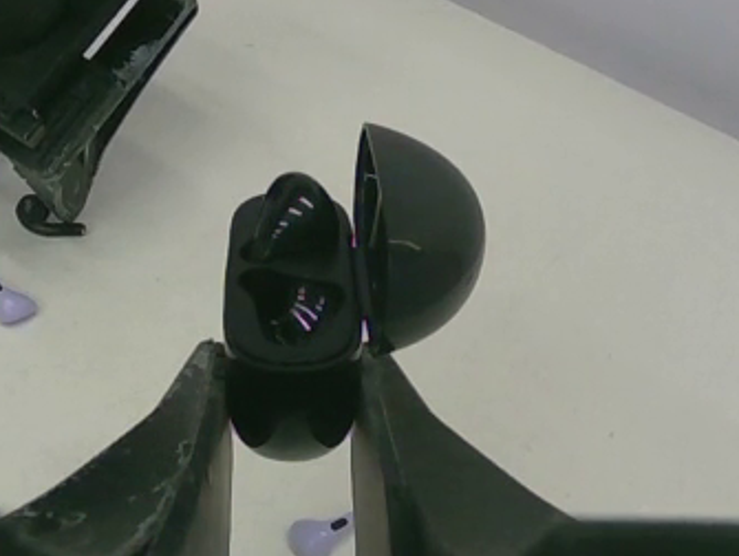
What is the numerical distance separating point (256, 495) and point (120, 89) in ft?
0.540

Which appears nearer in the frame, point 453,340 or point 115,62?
point 115,62

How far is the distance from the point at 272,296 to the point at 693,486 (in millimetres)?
294

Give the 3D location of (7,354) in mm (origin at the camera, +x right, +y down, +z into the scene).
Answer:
(-146, 31, 337)

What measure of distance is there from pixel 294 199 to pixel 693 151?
48.3cm

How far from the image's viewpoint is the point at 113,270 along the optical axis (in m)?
0.382

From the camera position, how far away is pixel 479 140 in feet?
1.708

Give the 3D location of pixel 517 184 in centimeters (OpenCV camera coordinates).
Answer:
(8.3, -5.4, 49.6)

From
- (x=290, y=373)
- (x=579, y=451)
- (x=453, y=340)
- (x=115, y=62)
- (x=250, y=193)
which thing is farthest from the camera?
(x=250, y=193)

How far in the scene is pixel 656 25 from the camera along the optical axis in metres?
0.599

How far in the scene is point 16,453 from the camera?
1.008 ft

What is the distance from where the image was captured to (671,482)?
0.366m

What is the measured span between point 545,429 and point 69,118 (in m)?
0.232

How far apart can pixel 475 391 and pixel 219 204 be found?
158 mm

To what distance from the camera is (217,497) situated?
0.109 m

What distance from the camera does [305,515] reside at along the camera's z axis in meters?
0.317

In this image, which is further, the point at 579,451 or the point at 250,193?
the point at 250,193

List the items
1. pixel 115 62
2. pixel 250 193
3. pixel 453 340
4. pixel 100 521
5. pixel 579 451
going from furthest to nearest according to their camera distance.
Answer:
pixel 250 193
pixel 453 340
pixel 579 451
pixel 115 62
pixel 100 521

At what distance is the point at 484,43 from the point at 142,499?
0.569 metres

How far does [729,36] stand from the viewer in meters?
0.578

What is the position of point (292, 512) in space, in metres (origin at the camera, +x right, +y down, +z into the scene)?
(-0.029, 0.086, 0.316)

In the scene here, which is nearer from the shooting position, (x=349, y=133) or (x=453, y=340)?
(x=453, y=340)

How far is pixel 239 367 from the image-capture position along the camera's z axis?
12.1 centimetres
